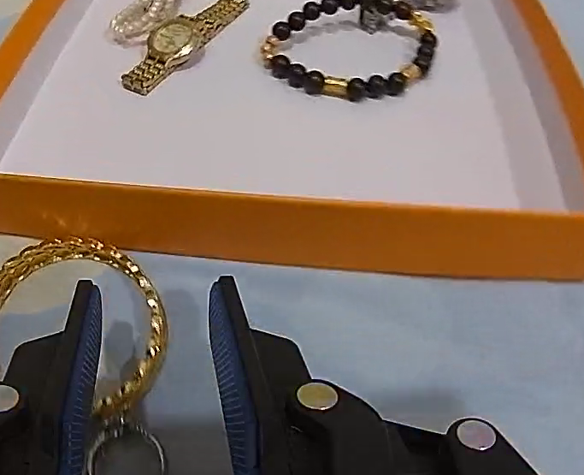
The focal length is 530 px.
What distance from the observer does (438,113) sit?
188 millimetres

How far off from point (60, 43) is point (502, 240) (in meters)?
0.19

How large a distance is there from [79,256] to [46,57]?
0.10 metres

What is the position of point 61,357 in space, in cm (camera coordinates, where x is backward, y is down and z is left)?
(-8.6, 2.2, 3.9)

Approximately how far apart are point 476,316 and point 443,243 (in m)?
0.03

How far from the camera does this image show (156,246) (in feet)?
0.49

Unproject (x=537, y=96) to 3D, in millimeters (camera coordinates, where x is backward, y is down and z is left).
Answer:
(-189, -50, -100)

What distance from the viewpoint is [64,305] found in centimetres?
14.4

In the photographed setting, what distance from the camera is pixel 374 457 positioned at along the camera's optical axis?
0.235ft

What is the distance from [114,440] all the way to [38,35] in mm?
160

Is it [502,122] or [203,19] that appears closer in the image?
[502,122]

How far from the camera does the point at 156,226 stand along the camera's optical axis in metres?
0.14

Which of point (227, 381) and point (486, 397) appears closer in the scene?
point (227, 381)

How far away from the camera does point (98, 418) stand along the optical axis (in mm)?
126

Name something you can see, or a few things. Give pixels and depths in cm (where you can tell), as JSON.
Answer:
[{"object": "gold watch", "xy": [185, 42], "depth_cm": 19.6}, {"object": "black bead bracelet", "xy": [352, 50]}, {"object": "orange tray", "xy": [288, 226], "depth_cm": 13.4}, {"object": "gold chain bangle", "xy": [143, 337]}]

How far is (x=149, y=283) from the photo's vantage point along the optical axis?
146mm

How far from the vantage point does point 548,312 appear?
145 millimetres

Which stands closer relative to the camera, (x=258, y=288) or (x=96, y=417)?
(x=96, y=417)
